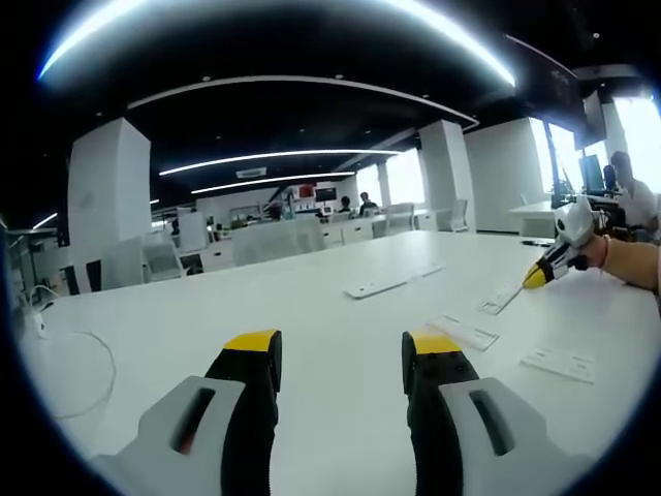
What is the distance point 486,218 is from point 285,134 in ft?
16.516

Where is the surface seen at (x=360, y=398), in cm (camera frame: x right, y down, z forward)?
(2.5, 16.9, 18.9)

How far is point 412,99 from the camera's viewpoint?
3.164m

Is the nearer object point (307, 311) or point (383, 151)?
point (307, 311)

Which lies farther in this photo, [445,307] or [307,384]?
[445,307]

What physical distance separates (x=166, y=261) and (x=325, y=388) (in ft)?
7.602

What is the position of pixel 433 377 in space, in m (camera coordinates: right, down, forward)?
(0.034, 0.049, 0.062)

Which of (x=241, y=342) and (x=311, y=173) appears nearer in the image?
(x=241, y=342)

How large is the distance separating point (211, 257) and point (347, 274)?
79.47 inches

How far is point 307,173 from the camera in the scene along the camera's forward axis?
5834 millimetres

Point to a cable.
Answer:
[115,370]

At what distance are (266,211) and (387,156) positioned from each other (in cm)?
364.8

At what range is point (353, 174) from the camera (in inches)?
228.51

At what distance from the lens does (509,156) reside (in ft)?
11.424

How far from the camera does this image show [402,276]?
1.714 feet

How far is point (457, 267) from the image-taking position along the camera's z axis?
512mm

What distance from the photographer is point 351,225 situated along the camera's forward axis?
9.398ft

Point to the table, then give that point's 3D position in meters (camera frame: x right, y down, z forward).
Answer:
(310, 320), at (-0.052, 0.146, 0.381)

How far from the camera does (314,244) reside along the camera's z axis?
45.83 inches
